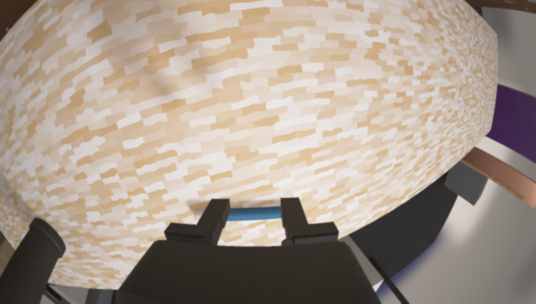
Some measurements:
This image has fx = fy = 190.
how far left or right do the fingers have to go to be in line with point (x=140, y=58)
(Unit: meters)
My estimate is 0.115 meters to the left.
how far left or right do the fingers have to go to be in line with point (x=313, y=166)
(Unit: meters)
My estimate is 0.069 meters to the right.
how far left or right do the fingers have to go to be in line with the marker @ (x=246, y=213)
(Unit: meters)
My estimate is 0.016 meters to the left.
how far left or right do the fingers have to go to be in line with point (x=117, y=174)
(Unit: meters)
My estimate is 0.169 meters to the left.
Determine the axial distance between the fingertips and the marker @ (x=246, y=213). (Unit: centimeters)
About 8.6 centimeters.
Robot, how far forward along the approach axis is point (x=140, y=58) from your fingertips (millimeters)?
38 millimeters or so.
